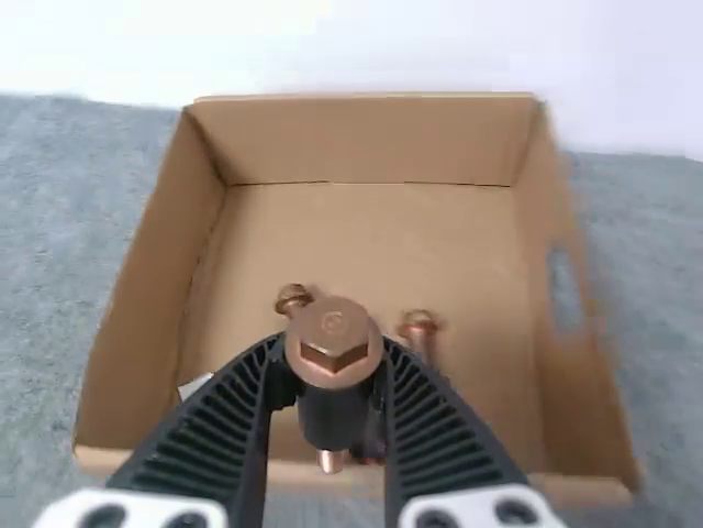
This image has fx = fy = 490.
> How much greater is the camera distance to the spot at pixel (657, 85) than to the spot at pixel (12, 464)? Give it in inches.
2.2 inches
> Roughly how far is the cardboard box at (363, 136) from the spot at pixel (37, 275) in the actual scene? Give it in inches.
8.3 inches
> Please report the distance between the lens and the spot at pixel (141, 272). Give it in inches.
9.0 inches
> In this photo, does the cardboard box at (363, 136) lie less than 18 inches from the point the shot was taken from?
Yes
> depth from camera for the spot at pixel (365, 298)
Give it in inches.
11.0 inches
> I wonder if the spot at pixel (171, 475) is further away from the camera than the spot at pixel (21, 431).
No
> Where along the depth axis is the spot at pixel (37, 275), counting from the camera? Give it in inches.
11.7 inches
